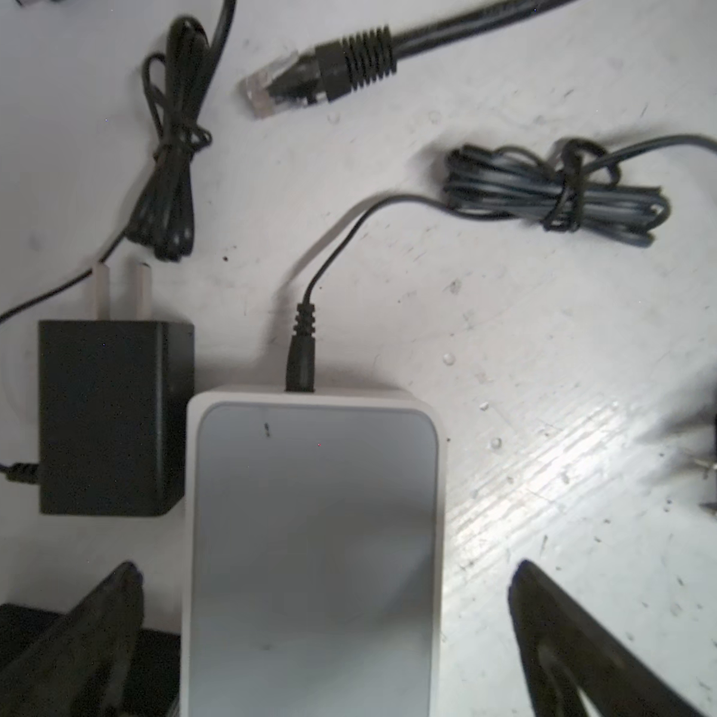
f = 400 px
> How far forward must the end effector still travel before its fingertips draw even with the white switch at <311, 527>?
15 mm
